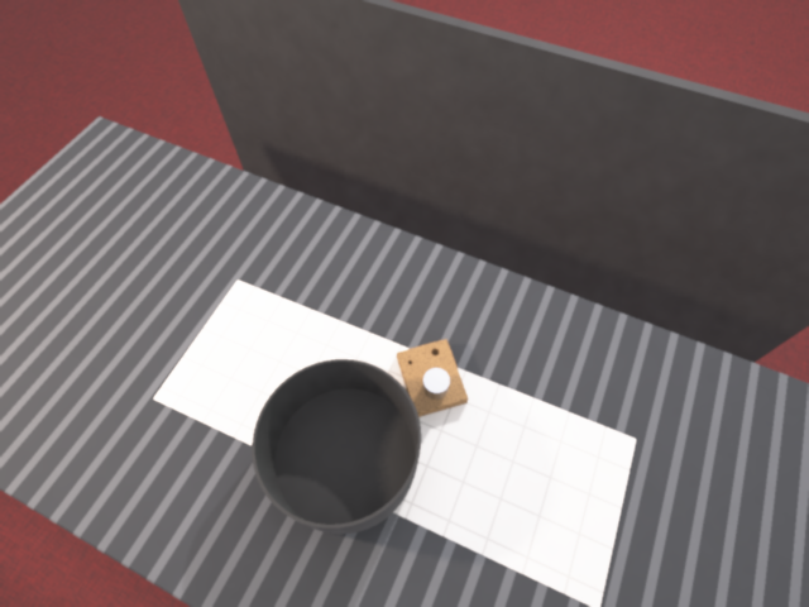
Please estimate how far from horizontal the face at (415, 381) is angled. 0°.
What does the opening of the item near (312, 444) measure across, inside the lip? 184 millimeters.
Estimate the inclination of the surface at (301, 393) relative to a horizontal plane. 88°.
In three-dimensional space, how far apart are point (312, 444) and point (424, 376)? 169 millimeters.
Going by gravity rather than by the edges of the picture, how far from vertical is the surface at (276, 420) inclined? 2°.
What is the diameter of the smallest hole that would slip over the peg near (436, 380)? 33 millimeters.
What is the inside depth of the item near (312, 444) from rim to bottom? 87 millimeters.
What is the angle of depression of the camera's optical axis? 60°.
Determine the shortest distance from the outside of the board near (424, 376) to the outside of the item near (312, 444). 9 millimeters.
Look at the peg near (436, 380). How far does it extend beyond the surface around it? 27 millimeters.
